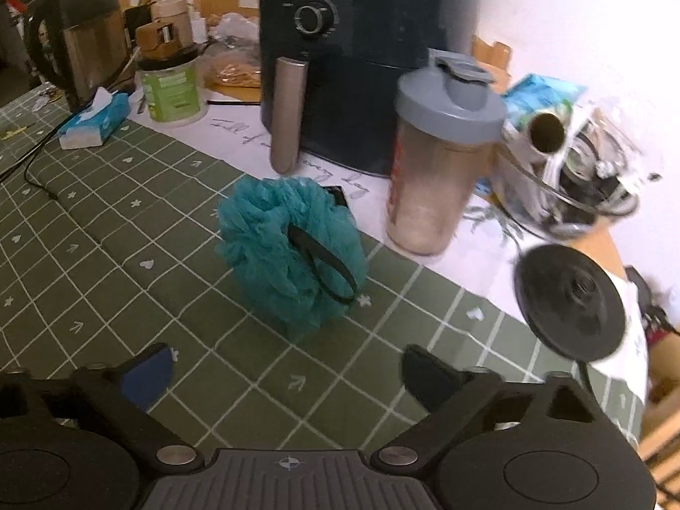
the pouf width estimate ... 9.6 cm
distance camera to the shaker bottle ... 25.4 cm
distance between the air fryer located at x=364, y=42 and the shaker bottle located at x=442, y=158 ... 14.7 cm
